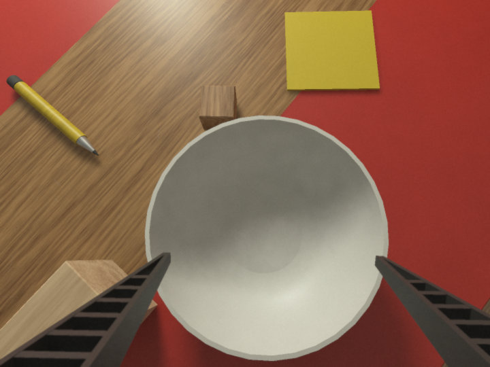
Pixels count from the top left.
- wrist-cam TCP alignment to the block at (217,105) (cm; use signs: + is right and up): (-4, 7)
- lateral correction for the marker (cm; positive means right): -19
- the marker camera depth (cm): 28
- the tile at (331,51) lateral side relative to the gripper: right
- end effector lateral offset to the surface at (143,346) (cm; positive means right): -10
- TCP aim correction toward the surface at (413,185) (cm; positive means right and up): (13, 1)
